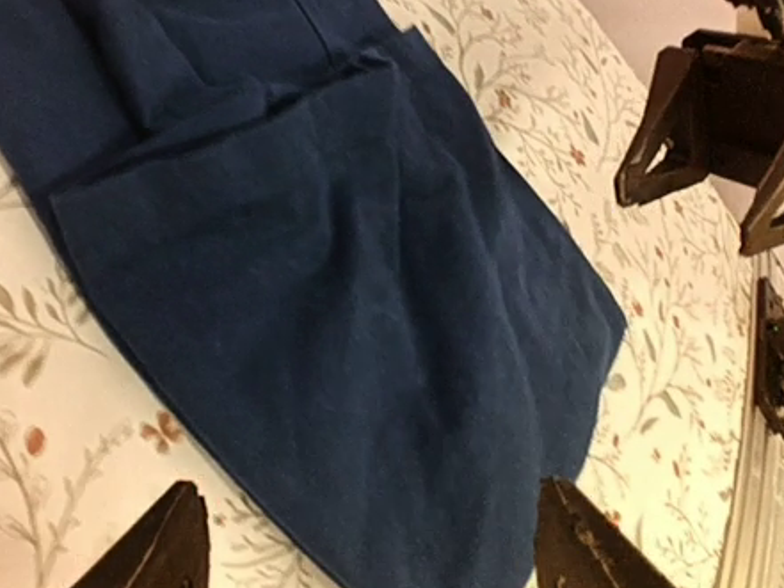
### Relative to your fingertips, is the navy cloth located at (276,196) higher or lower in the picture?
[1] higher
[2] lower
[1]

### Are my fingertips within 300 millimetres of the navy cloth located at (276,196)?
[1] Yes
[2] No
[1]

